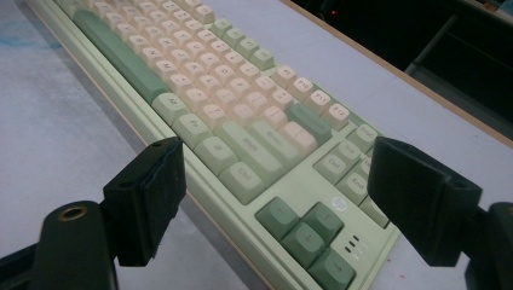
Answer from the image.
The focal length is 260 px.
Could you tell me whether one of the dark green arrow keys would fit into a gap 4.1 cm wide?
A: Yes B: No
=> A
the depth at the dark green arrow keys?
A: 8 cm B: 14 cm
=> B
